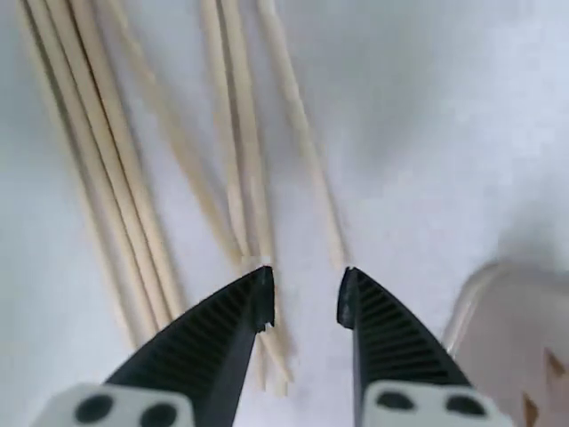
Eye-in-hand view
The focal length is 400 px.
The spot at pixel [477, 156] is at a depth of 6.2 inches.
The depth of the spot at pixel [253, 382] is 7.2 inches.
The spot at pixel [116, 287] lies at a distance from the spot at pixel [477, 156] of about 6.1 inches.
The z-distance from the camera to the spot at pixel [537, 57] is 5.8 inches.
